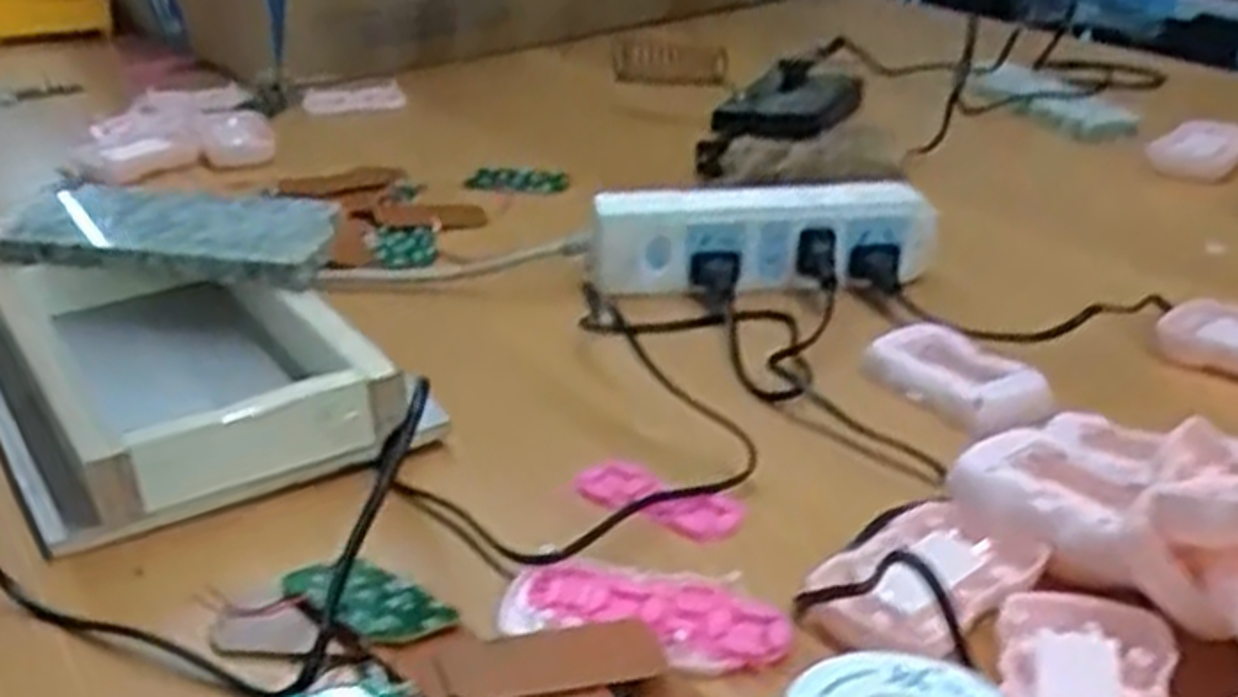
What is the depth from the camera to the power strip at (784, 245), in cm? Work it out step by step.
Edge pixels: (589, 245), (935, 232)
Physical size parallel to the image plane ≈ 19.2 cm
Size in the image = √((935 - 589)² + (245 - 232)²) = 346 px
Focal length ≈ 1280 px
Depth = focal length × physical size / size in the image = 1280 × 19.2 / 346 = 71.0 cm
